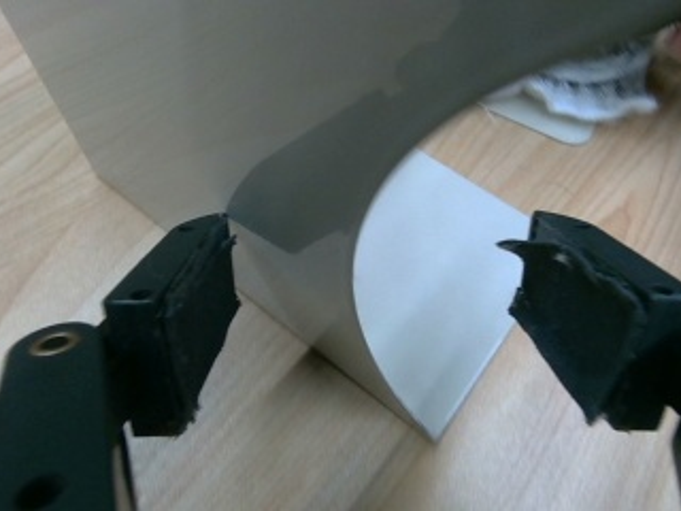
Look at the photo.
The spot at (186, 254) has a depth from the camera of 0.08 m.
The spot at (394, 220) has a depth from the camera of 0.15 m.
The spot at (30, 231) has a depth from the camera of 0.14 m.
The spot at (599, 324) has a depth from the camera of 0.07 m.
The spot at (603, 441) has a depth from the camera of 0.12 m.
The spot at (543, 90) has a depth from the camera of 0.19 m.
